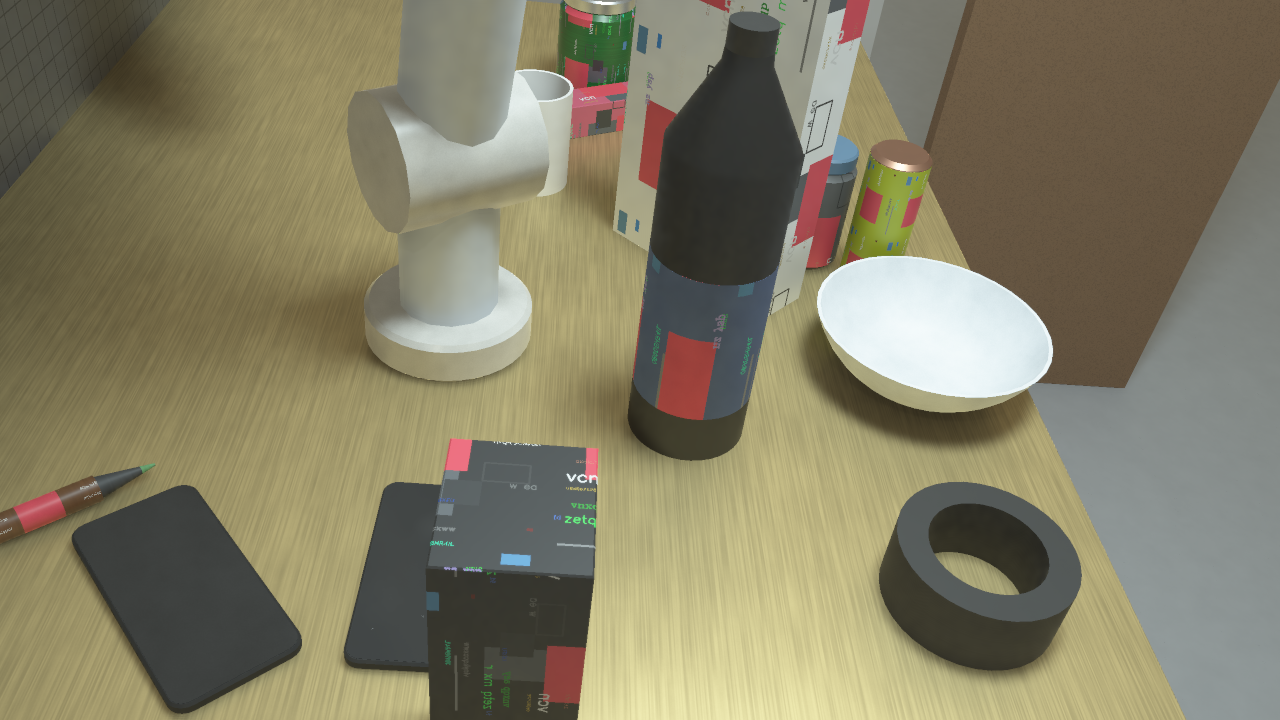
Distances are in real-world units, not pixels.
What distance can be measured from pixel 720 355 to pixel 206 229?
0.50 m

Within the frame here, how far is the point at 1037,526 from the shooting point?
0.70m

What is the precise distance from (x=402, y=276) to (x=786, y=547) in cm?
34.7

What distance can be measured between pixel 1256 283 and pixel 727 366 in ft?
8.60

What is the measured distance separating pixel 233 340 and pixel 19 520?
220 millimetres

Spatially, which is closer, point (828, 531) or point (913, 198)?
point (828, 531)

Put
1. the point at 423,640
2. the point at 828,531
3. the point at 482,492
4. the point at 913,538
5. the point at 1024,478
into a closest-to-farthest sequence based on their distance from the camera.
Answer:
the point at 482,492
the point at 423,640
the point at 913,538
the point at 828,531
the point at 1024,478

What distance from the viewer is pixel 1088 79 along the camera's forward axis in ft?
6.35

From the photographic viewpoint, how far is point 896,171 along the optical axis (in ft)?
2.94

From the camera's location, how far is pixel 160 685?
0.59 metres

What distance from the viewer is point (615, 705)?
2.026 ft

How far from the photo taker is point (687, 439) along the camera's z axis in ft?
2.53

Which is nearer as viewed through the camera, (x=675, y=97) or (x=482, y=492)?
(x=482, y=492)

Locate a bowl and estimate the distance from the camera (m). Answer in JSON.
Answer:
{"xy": [932, 333], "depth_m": 0.929}

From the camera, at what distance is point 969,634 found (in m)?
0.65

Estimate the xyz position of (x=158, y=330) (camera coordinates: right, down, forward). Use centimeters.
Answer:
(-37.3, -2.3, 83.5)

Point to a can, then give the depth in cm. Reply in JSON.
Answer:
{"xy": [887, 200], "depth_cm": 91.2}

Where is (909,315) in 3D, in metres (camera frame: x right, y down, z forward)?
(0.234, -0.039, 0.935)

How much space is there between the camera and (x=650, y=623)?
66.5cm
